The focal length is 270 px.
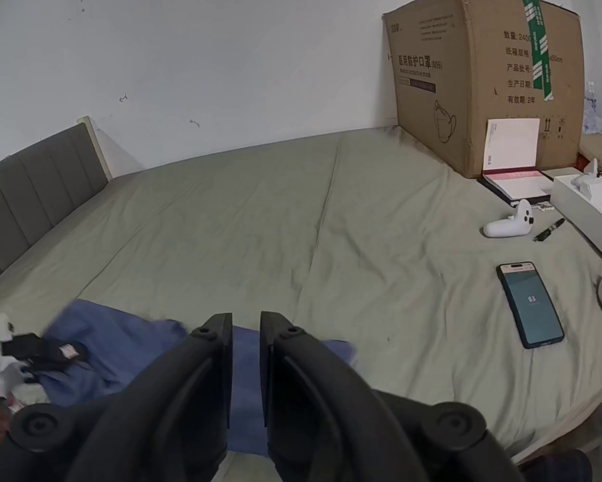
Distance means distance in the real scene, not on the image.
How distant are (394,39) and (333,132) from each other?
19.67 inches

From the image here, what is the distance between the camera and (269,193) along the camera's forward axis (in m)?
0.74

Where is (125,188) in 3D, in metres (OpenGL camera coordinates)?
(-0.766, 0.218, -1.009)

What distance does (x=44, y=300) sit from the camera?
0.44 metres

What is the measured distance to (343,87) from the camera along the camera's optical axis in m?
1.06

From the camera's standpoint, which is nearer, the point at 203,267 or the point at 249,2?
the point at 203,267

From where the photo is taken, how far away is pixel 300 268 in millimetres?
479

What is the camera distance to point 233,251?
541 mm

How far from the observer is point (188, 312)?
41.6 centimetres

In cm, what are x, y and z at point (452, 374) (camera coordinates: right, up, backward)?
(19.3, -16.7, -28.9)

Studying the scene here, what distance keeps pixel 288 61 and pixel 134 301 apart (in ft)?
3.48

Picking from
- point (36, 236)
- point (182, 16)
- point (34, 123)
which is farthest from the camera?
point (34, 123)

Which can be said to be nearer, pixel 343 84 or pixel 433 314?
pixel 433 314

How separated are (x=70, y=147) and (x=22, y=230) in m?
0.49

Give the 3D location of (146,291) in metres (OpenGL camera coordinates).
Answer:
(-0.291, -0.106, -0.464)

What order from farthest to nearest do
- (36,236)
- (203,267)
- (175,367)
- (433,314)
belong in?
(36,236) → (203,267) → (433,314) → (175,367)

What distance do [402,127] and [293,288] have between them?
3.268 feet

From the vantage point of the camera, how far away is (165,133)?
3.688 ft

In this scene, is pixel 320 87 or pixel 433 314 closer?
pixel 433 314

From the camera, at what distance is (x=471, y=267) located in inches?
16.51

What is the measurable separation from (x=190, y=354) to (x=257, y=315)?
1.109 feet

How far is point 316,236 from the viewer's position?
550 millimetres

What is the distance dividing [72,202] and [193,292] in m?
0.98
